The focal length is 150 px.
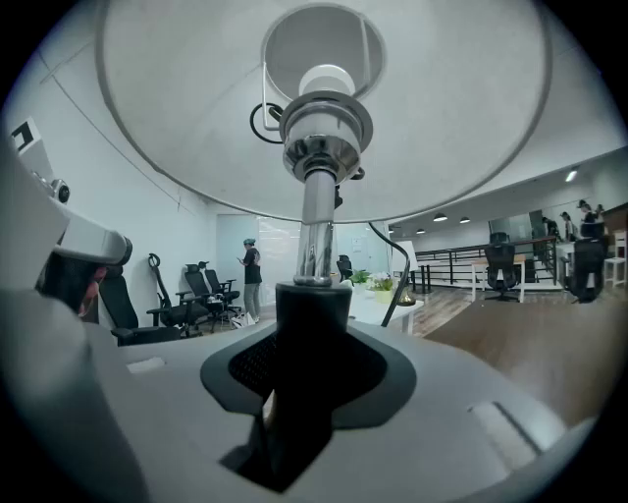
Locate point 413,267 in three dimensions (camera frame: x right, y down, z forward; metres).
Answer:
(0.567, 0.113, 0.741)

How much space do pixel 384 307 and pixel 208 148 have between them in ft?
3.12

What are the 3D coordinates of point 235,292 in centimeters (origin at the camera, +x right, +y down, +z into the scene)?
(-163.6, 93.0, 281.6)

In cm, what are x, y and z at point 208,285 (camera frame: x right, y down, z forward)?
(-213.4, 76.7, 260.2)

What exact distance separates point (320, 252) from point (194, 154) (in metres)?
0.14

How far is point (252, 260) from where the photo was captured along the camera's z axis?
236.8cm

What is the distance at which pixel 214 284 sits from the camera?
266.0cm

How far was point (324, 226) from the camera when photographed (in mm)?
81

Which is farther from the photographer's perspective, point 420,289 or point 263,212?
point 420,289

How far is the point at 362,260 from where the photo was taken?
176.85 inches

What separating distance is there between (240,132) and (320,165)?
89 mm

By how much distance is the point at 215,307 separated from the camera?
2023 mm

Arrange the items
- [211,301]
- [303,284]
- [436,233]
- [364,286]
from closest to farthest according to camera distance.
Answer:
[303,284], [364,286], [211,301], [436,233]

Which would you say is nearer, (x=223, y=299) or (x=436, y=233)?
(x=223, y=299)

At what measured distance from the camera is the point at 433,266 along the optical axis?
3.43m

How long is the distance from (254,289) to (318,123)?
8.792 feet

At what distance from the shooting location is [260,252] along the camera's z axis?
11.478 ft

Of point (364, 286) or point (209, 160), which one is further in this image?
point (364, 286)

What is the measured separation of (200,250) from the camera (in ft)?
8.81

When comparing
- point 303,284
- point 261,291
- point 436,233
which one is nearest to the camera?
point 303,284

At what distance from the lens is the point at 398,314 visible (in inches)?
26.64

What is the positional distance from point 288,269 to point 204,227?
2.26 metres

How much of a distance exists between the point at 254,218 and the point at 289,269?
157.4 centimetres
